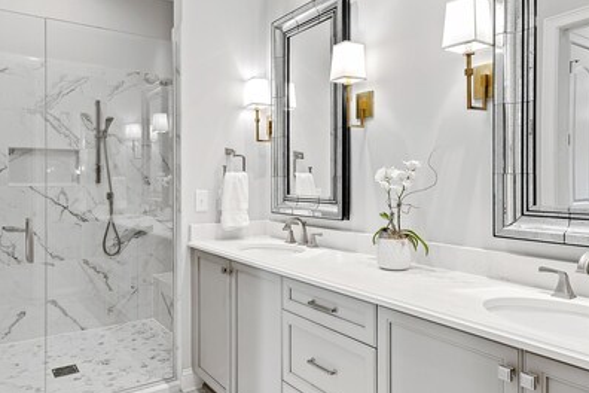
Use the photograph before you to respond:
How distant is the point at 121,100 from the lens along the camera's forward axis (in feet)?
8.68

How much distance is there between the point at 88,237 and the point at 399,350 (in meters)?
1.93

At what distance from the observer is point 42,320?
2.49 metres

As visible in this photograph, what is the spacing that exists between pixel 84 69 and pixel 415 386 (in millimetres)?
2268

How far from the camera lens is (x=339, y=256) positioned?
2.26m

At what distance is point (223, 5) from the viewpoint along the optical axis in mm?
2871

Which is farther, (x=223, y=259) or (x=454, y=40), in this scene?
(x=223, y=259)

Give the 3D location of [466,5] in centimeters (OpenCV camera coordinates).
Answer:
(61, -68, 172)

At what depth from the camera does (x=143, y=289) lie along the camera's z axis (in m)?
2.78

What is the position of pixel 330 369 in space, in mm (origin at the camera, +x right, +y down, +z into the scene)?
(126, 611, 1669)

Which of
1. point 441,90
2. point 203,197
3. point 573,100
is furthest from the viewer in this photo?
point 203,197

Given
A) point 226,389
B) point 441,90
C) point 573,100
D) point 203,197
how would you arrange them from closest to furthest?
point 573,100, point 441,90, point 226,389, point 203,197

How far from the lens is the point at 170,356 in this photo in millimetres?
2746

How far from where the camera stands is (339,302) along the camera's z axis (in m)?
1.62

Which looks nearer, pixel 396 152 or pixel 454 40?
pixel 454 40

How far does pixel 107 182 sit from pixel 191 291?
2.58ft

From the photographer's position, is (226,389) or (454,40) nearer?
(454,40)

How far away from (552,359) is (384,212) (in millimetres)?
1189

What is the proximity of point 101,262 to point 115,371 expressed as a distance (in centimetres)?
62

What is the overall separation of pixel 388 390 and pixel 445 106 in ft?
3.73

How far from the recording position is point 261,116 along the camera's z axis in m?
2.97

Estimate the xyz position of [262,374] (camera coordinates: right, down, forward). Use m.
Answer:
(-0.14, 0.78, 2.06)

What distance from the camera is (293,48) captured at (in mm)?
2775
